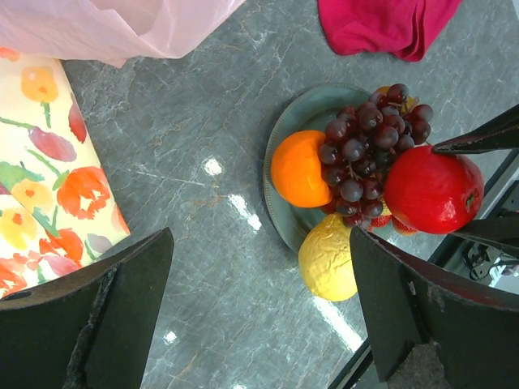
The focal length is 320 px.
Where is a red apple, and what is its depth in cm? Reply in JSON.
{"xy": [433, 190], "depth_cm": 25.3}
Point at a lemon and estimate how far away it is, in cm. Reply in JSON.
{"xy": [325, 254], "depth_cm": 31.3}
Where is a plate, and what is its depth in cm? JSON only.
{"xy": [314, 109], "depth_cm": 36.7}
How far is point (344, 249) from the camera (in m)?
0.310
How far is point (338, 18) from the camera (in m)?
0.381
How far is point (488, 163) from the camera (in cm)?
54.9
